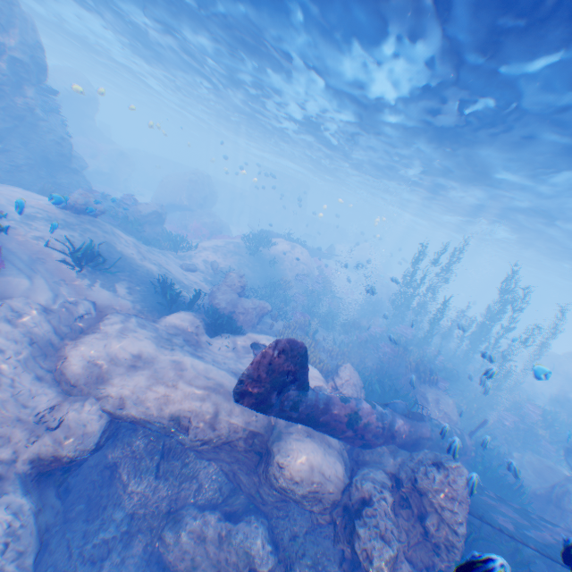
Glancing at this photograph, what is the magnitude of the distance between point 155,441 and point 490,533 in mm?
10011

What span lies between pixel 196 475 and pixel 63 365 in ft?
16.1

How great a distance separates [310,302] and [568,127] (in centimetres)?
1562

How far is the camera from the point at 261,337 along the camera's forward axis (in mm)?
12219

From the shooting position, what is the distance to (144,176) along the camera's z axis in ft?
143

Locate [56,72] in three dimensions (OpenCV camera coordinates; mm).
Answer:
(-24160, -22464, 30141)

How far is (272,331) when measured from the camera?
50.1ft

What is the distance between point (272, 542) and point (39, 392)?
7015 millimetres

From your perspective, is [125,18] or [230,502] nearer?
[230,502]

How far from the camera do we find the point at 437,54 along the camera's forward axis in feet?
31.8

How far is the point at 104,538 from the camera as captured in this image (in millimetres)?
7578

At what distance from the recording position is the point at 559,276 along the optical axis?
4334cm

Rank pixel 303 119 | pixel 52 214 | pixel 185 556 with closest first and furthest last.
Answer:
1. pixel 185 556
2. pixel 52 214
3. pixel 303 119

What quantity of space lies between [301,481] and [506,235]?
35882mm

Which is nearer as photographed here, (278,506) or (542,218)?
(278,506)

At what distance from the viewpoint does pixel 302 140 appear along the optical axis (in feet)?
94.9

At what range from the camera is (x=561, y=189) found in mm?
15422

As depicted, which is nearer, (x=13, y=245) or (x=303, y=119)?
(x=13, y=245)

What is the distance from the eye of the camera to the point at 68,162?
17922mm

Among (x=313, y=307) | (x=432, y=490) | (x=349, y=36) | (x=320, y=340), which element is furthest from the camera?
(x=313, y=307)

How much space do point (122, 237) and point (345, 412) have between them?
12.6m

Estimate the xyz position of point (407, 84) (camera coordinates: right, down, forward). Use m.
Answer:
(5.13, -8.47, 12.02)

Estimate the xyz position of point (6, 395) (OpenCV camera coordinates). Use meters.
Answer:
(-6.47, 2.54, 6.63)
